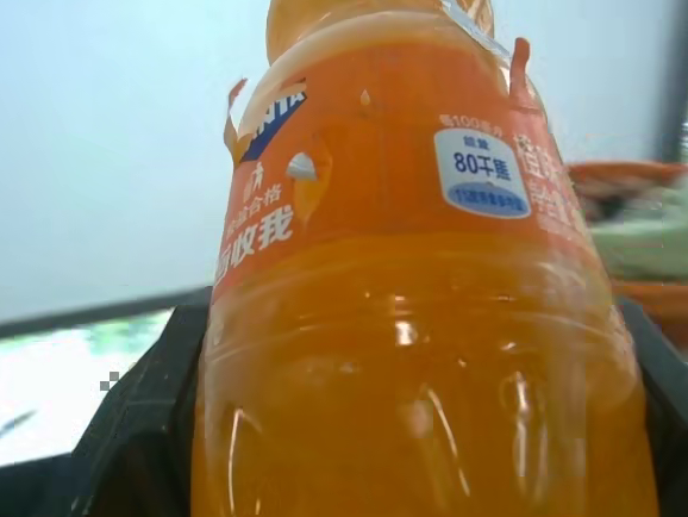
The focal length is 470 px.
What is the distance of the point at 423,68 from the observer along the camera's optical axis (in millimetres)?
67

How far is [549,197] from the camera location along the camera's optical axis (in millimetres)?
64

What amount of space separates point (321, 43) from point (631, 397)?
6.9cm

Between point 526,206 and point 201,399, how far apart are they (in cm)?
5.0

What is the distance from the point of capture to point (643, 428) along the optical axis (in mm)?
60

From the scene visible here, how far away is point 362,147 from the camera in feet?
0.203

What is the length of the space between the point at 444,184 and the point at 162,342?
0.046m

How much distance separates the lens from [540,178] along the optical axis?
0.211 ft

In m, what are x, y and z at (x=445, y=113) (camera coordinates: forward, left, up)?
(0.064, -0.014, 0.020)

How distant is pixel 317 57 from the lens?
0.074 meters

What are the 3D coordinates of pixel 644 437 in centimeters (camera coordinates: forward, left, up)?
(6.0, -4.0, -2.4)

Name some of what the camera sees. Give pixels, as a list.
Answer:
- bottle (417,338)

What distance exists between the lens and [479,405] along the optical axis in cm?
5.7

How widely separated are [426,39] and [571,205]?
33 mm

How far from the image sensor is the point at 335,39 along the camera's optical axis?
75 millimetres
